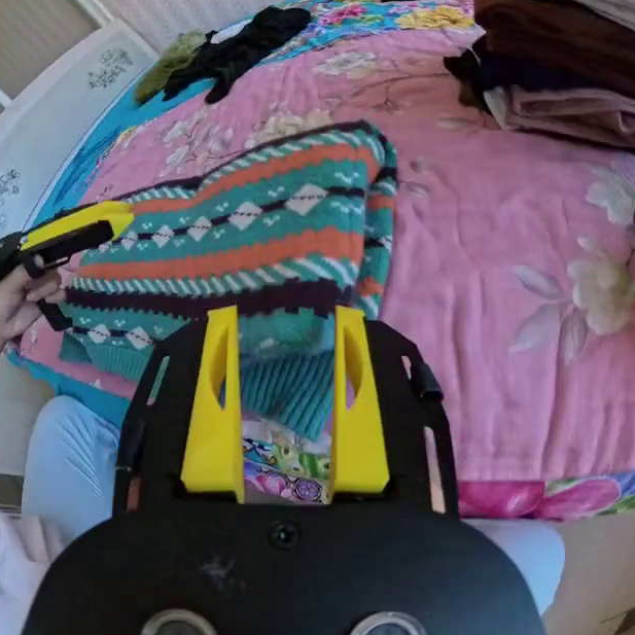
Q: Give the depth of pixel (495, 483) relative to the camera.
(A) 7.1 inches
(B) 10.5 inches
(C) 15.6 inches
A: (A) 7.1 inches
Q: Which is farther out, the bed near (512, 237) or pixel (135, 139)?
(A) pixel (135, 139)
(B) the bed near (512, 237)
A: (A) pixel (135, 139)
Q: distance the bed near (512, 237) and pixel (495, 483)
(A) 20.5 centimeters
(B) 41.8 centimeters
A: (A) 20.5 centimeters
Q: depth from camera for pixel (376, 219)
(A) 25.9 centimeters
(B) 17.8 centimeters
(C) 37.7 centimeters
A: (A) 25.9 centimeters
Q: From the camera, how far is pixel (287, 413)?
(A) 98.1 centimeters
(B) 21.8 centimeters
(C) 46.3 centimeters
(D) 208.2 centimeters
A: (B) 21.8 centimeters
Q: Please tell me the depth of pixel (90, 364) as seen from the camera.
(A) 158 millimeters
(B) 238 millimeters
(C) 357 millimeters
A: (C) 357 millimeters
